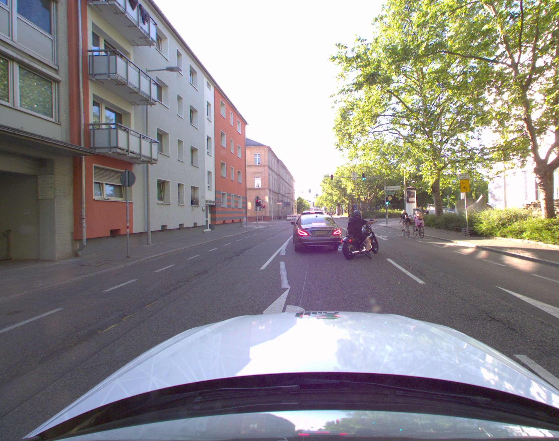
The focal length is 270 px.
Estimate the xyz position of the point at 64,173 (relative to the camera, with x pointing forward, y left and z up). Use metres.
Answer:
(10.20, 7.31, 1.63)

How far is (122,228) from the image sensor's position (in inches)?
498

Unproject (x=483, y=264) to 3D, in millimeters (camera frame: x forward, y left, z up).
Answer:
(6936, -5819, -1247)

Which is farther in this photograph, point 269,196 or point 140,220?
point 269,196

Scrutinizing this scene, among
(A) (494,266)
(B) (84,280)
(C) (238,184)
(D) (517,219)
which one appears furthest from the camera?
(C) (238,184)

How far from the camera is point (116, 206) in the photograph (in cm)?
1229

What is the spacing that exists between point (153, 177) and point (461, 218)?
17411 mm

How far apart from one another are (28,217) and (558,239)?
1863 cm

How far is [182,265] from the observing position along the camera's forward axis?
8.86 metres

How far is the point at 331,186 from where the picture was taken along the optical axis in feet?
246

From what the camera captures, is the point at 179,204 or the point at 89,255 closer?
the point at 89,255

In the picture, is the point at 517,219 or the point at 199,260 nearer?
the point at 199,260

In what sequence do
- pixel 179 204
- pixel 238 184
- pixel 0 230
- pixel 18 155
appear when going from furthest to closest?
pixel 238 184 → pixel 179 204 → pixel 0 230 → pixel 18 155

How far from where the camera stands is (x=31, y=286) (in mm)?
6989

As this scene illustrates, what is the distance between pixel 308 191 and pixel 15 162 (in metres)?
44.5

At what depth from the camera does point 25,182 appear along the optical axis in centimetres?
1025

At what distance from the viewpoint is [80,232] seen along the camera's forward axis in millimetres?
10577

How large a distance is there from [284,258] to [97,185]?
8668mm

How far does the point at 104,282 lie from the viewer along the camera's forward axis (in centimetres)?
713

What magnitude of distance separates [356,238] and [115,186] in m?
11.0

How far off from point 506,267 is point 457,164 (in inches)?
666

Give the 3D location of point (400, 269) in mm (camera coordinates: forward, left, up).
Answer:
(6666, -3205, -1260)

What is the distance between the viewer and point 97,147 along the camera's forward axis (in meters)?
10.9
